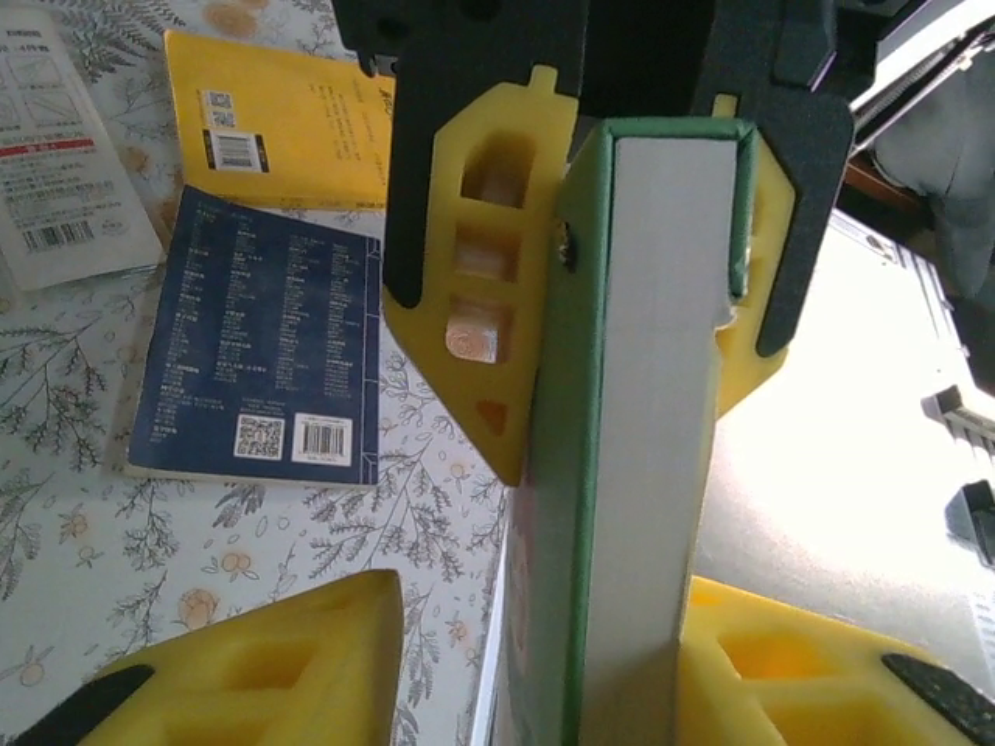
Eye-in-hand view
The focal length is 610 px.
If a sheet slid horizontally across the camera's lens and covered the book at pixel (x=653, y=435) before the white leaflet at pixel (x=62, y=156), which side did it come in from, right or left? Right.
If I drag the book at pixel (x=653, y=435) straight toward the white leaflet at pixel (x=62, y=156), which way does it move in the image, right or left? Left.
